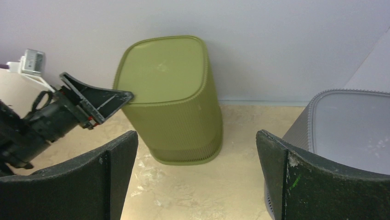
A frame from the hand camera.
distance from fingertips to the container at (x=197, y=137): 0.328 m
